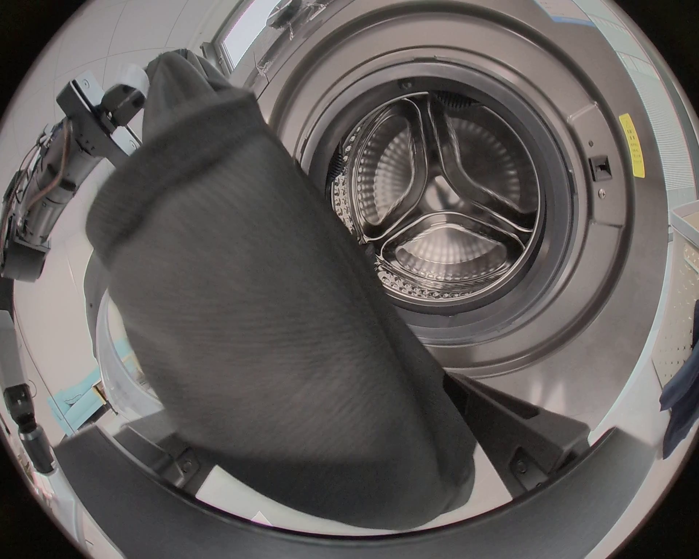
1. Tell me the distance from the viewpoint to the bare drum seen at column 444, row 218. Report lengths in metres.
It's about 0.415 metres away.
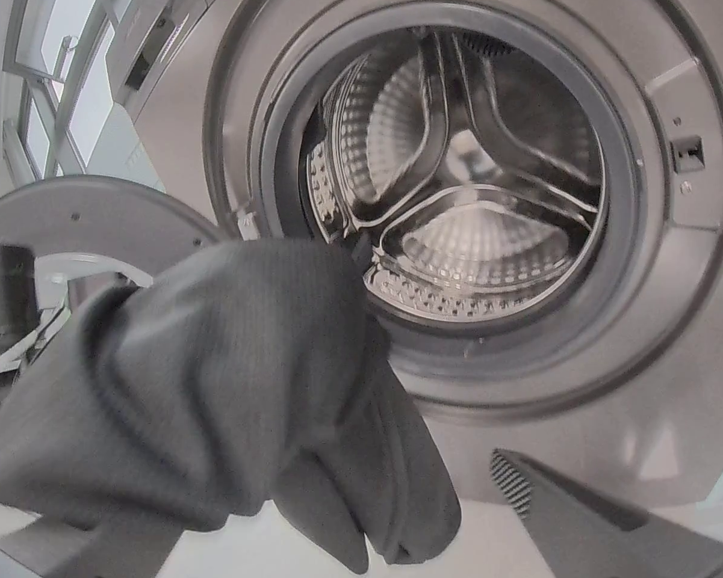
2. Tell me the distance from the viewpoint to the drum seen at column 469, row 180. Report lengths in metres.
It's about 0.471 metres away.
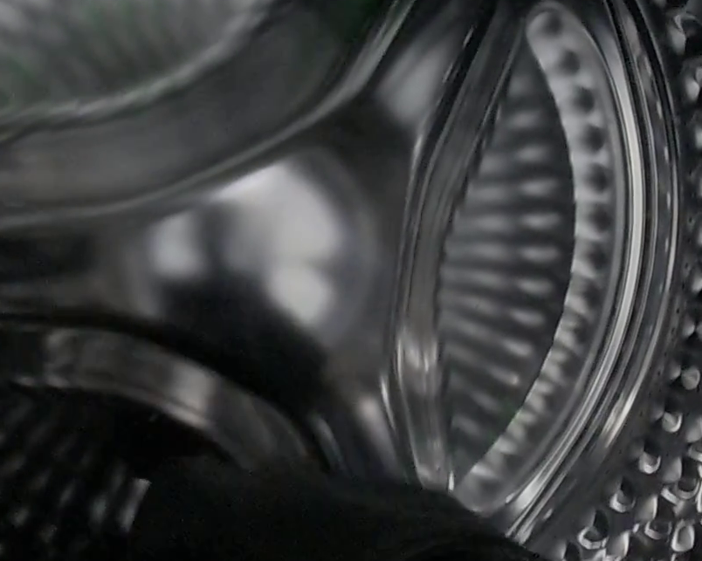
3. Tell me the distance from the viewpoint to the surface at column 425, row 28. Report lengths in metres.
It's about 0.176 metres away.
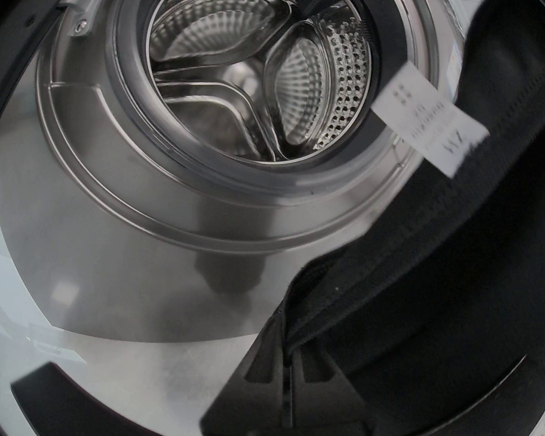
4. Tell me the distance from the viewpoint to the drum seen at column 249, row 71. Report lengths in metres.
It's about 0.316 metres away.
